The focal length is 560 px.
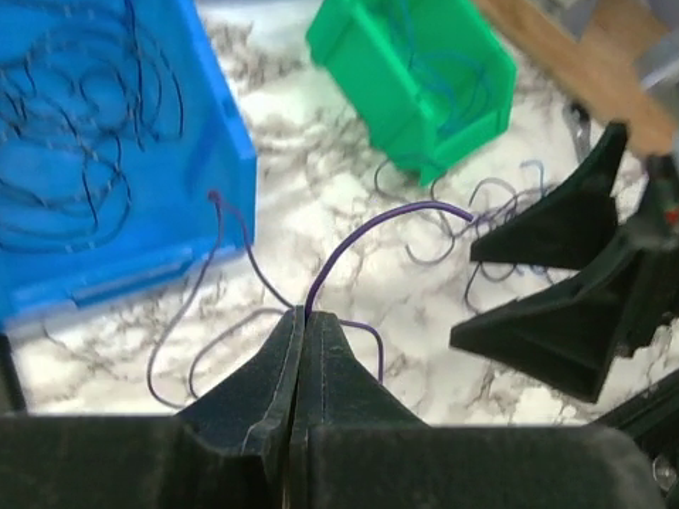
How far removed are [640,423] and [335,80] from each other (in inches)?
16.42

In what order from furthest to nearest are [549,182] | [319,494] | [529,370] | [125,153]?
[549,182] > [125,153] > [529,370] > [319,494]

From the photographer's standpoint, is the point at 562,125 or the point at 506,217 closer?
the point at 506,217

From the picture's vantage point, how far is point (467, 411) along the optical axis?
444 millimetres

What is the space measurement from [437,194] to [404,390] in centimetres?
17.8

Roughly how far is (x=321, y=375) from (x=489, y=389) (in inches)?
15.58

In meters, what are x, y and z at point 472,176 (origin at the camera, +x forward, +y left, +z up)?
(0.524, -0.125, 0.073)

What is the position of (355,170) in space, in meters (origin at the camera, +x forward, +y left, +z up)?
(0.470, -0.013, 0.071)

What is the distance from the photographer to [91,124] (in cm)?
38.5

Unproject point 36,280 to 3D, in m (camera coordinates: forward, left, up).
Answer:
(0.341, 0.188, -0.016)

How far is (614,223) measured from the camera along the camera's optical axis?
0.342 metres

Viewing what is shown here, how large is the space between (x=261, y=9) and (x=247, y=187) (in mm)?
239

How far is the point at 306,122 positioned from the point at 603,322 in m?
0.290

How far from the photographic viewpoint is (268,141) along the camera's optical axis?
444 millimetres

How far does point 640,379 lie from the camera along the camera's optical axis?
535 millimetres

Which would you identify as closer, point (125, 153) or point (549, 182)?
point (125, 153)

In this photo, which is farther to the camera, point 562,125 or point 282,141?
point 562,125

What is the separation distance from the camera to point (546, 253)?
0.366m

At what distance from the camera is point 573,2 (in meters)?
0.616

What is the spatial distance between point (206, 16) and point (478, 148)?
0.848ft

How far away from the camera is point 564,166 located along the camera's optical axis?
0.581 metres

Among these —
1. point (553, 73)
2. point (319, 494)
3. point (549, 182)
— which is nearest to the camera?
point (319, 494)

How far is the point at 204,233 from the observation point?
38.8cm
